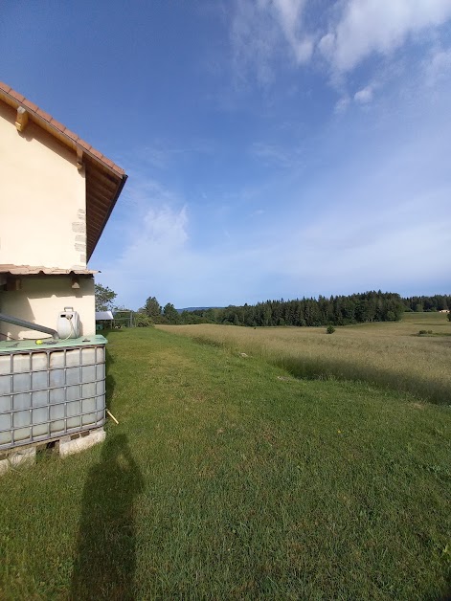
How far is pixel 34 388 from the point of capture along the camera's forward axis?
3607 mm

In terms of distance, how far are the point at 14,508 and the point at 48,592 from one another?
115 cm

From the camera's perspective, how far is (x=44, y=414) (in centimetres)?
370

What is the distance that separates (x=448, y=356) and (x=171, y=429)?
19.5 meters

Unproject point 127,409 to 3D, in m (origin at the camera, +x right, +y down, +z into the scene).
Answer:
(-1.99, 2.21, 5.71)

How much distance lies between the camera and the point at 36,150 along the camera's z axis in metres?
5.10

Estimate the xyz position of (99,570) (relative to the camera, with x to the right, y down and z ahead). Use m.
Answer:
(-0.99, 2.13, 2.21)

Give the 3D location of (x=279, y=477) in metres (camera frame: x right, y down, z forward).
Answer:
(0.66, 2.17, 3.46)

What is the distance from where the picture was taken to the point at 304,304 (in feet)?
260

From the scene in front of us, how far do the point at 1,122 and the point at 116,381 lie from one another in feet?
19.5

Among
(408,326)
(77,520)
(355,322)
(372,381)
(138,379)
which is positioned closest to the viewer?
(77,520)

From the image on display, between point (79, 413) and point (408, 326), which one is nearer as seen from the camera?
point (79, 413)

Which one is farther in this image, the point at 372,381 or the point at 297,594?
the point at 372,381

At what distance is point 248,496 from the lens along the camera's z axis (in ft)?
10.2

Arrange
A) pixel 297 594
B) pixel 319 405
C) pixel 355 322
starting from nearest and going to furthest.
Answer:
pixel 297 594 < pixel 319 405 < pixel 355 322

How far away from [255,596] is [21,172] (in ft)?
21.5

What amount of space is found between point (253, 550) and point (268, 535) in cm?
22

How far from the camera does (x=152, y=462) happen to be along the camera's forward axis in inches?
146

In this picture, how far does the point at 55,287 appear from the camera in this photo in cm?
498

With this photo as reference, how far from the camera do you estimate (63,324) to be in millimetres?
4586

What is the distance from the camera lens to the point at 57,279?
499 centimetres

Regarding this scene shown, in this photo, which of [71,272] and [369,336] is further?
[369,336]

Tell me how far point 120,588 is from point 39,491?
1.61 metres
